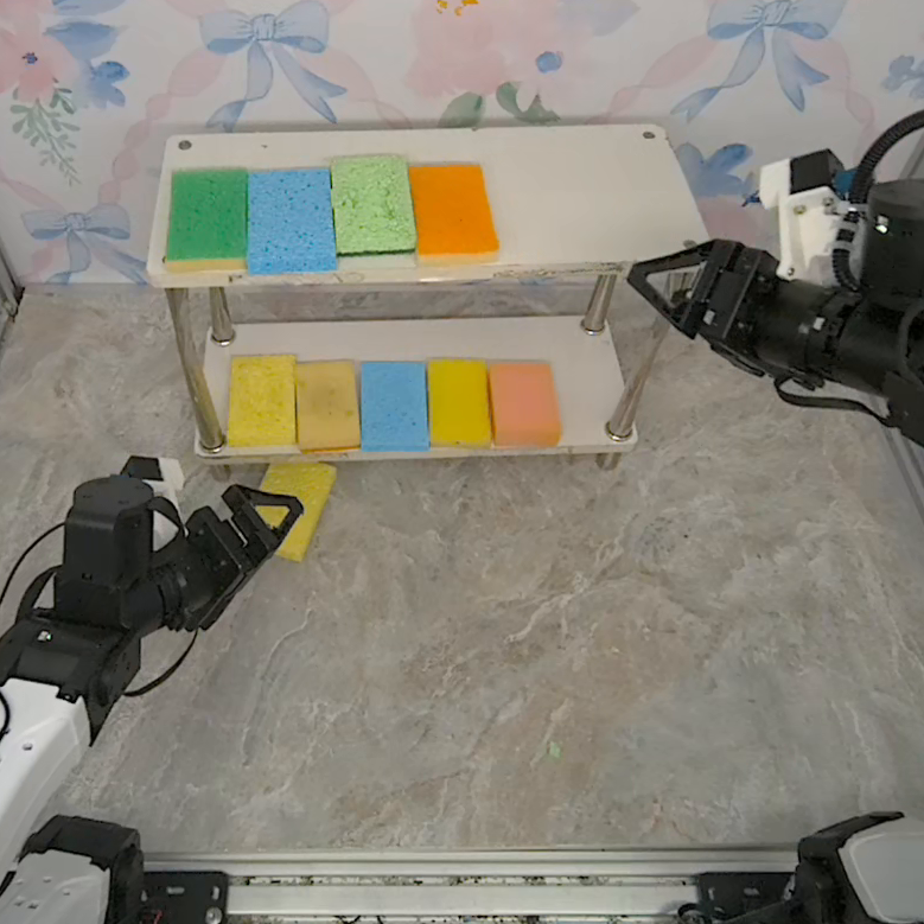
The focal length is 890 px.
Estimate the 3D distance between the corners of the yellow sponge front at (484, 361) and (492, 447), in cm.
10.9
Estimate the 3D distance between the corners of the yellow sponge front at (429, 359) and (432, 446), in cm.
11.4
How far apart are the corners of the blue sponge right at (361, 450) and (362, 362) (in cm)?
11.3
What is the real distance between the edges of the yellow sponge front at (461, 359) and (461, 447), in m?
0.111
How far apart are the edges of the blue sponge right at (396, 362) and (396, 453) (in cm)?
11.7
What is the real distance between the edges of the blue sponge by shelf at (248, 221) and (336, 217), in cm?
7.7
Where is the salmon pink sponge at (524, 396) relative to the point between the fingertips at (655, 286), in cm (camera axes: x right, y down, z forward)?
-4.1, 8.9, 34.8
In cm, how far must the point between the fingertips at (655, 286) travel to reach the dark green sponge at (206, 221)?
37.9
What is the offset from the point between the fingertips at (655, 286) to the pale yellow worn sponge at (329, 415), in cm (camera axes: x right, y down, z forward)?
-26.4, 10.9, 32.8
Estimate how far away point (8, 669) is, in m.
0.561
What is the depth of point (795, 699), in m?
0.880
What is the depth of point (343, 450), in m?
0.985
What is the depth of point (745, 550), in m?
0.988
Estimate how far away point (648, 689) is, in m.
0.888
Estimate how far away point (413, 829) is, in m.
0.805
